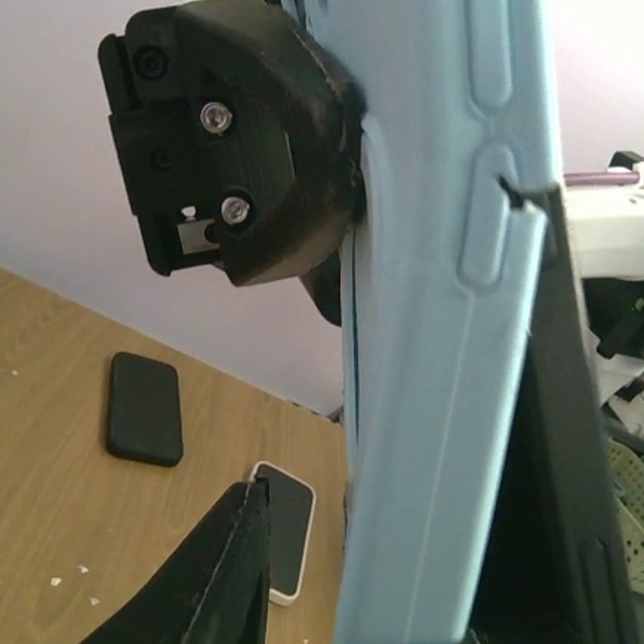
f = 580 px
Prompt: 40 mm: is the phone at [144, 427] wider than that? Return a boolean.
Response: true

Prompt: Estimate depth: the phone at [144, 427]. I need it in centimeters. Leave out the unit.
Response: 57.8

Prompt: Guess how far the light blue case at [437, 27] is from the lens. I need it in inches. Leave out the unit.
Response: 2.0

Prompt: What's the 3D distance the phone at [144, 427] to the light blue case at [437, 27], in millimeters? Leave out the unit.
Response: 577

